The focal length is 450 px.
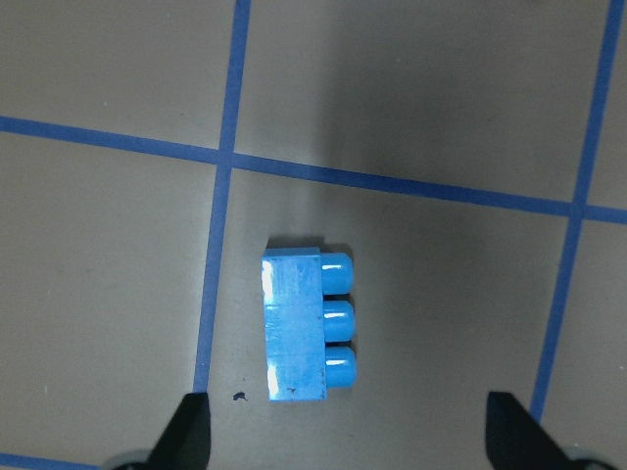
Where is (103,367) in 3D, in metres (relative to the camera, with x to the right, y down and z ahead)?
(-0.151, 0.093, 0.321)

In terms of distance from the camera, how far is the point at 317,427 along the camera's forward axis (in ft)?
1.08

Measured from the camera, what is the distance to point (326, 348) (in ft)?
0.98

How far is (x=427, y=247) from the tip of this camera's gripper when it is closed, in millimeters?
171

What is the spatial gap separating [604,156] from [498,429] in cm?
24.5

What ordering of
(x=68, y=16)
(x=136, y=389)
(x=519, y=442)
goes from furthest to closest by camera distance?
(x=136, y=389)
(x=68, y=16)
(x=519, y=442)

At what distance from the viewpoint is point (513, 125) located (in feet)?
0.99

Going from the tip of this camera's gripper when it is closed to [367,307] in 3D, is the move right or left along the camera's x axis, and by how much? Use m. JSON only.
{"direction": "right", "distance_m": 0.024}

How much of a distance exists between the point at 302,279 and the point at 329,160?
0.271ft

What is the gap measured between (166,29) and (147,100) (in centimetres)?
4.6

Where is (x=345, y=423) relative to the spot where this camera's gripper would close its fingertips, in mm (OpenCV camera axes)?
(9, 78, 169)

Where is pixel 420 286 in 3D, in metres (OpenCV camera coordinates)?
(0.073, 0.034, 0.315)

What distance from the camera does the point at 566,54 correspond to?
295mm

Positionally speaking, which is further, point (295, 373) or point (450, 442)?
point (450, 442)

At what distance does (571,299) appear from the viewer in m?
0.32

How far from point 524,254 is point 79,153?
1.009 ft

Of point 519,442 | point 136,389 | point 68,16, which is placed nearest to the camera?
point 519,442

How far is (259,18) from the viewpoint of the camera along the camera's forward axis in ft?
0.95

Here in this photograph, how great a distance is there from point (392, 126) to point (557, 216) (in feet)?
0.42

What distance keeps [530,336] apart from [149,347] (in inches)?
10.58

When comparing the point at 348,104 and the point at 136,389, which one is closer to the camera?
the point at 348,104

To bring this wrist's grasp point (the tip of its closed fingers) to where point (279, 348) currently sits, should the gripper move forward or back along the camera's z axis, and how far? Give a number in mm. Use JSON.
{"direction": "forward", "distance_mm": 127}

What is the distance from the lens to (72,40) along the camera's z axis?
291 millimetres

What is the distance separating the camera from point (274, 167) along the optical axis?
0.30 meters

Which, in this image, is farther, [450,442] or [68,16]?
[450,442]

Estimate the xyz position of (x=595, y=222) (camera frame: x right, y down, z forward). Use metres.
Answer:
(0.191, -0.010, 0.310)

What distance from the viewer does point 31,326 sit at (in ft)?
1.04
